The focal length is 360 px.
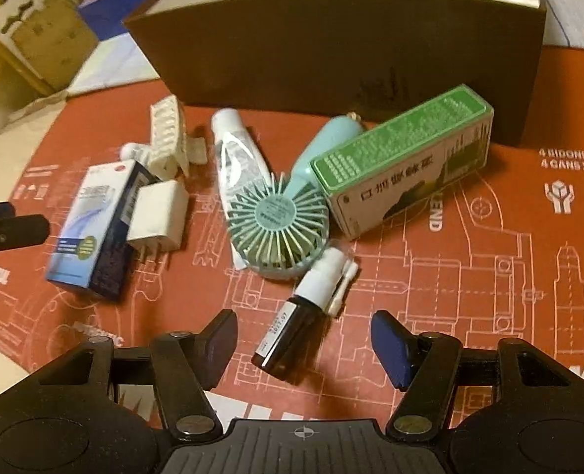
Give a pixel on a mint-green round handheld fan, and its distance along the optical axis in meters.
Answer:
[277,226], 0.216 meters

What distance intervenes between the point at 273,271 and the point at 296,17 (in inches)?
6.46

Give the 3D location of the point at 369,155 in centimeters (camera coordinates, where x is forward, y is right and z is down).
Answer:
(19.8, 4.3, -4.5)

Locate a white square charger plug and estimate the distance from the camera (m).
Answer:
(158, 216), 0.271 m

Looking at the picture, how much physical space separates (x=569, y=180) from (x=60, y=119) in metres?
0.645

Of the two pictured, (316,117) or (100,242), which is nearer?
(100,242)

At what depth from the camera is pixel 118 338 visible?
0.262 m

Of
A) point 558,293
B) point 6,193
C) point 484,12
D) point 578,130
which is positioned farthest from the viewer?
point 6,193

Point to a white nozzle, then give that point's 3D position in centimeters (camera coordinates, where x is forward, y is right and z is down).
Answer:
(318,284), at (21.3, 1.5, 2.7)

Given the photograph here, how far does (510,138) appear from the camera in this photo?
22.5 centimetres

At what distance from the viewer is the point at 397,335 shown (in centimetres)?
10.3

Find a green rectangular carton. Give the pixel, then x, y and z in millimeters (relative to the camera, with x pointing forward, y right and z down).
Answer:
(403,159), at (193, 61, -42)

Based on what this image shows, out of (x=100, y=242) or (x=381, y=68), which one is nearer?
(x=381, y=68)

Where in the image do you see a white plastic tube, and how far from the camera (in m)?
[237, 154], 0.283 m

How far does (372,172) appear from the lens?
0.634 ft

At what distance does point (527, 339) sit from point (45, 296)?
0.407 metres

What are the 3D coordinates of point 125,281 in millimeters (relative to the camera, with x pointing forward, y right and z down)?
(285, -138, 37)

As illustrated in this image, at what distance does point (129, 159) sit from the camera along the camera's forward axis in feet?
0.971

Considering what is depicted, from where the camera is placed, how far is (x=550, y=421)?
0.162ft

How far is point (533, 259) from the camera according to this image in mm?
193

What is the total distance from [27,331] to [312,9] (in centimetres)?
38.3

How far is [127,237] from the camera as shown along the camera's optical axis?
0.895 ft
